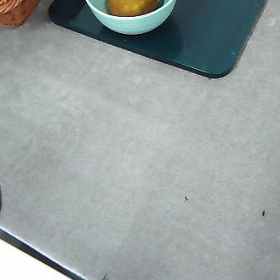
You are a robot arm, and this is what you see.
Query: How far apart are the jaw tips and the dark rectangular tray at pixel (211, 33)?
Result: 0.393 meters.
